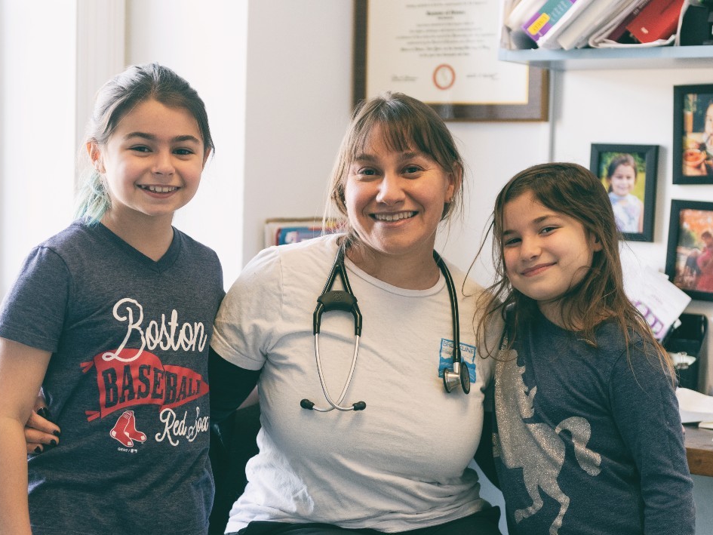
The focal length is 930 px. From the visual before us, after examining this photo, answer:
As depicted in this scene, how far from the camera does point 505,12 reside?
79.8 inches

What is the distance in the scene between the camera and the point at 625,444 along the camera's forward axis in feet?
4.53

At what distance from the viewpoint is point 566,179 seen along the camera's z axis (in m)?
1.45

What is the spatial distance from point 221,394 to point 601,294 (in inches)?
25.0

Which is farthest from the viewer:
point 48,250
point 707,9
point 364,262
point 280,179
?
point 280,179

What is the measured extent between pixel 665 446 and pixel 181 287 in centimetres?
75

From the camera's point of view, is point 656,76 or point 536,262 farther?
point 656,76

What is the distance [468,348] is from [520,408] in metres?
0.13

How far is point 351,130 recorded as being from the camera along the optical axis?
1.52 meters

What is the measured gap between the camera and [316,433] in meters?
1.44

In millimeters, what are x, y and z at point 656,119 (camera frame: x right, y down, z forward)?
(708, -350, 2178)

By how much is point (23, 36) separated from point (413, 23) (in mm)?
962

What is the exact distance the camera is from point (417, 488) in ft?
4.82

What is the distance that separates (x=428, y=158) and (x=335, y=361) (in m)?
0.36

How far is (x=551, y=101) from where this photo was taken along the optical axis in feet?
7.55

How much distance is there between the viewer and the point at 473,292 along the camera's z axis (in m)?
1.60

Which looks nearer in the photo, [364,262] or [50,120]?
[364,262]

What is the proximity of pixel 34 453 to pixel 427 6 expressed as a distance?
1.59m

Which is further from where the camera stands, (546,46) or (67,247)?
(546,46)

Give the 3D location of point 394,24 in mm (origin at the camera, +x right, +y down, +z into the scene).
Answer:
(100, -641, 2447)

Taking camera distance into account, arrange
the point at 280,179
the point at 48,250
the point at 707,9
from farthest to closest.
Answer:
the point at 280,179 > the point at 707,9 > the point at 48,250

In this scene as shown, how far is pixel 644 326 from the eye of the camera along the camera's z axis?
1.44 m

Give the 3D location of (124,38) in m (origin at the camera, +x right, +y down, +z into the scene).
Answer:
(-0.56, -0.56, 2.27)
